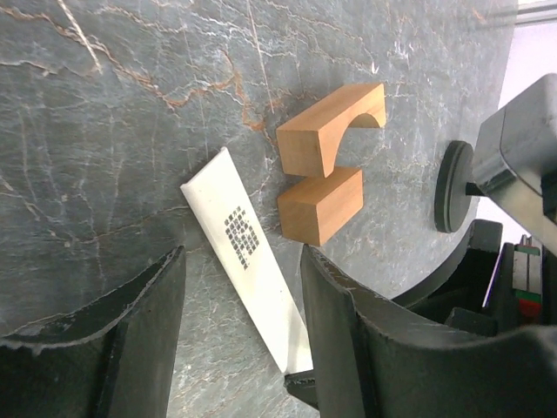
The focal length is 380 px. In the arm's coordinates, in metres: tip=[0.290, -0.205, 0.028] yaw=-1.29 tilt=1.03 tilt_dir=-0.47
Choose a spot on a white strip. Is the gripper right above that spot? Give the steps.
White strip: pixel (215, 193)
Spot straight below the gripper: (205, 248)
Gap right in the image ≈ 0.004 m
Gap up in the image ≈ 0.024 m
Image right, in the arm's axes = (cos(yaw), sin(yaw)) = (cos(-1.29), sin(-1.29)) = (0.277, -0.961)
Image up, in the arm's axes = (-sin(yaw), cos(yaw)) = (0.961, 0.277)
Move = gap right × image right + gap up × image up = 0.004 × (0.277, -0.961) + 0.024 × (0.961, 0.277) = (0.024, 0.003) m
Goal = tip + move = (0.290, -0.205) + (0.024, 0.003) = (0.314, -0.202) m
Length of the move = √(0.024² + 0.003²) = 0.024 m
Lined up (within 0.02 m)? 0.024 ≥ 0.02, so no
